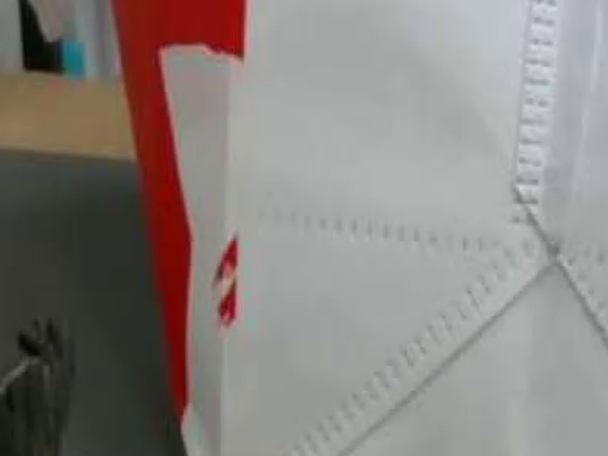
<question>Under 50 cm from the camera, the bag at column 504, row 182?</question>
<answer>yes</answer>
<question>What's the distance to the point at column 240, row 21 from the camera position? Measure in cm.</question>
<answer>24 cm</answer>
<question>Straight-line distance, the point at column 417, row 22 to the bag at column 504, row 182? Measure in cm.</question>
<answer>5 cm</answer>
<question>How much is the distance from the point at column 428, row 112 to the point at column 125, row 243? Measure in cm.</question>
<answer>29 cm</answer>
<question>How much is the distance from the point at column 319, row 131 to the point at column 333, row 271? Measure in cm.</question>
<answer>3 cm</answer>
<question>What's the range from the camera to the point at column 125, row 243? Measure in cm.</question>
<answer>48 cm</answer>
